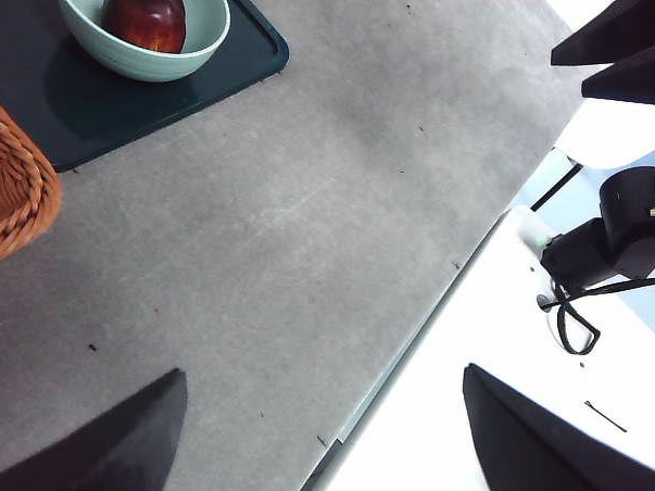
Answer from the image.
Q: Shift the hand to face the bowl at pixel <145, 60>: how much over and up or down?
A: 12.4 cm to the left / 8.1 cm up.
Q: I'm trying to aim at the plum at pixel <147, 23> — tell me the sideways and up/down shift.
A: 12.8 cm to the left / 10.6 cm up.
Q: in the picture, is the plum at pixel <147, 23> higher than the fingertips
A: Yes.
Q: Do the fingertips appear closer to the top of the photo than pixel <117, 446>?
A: Yes.
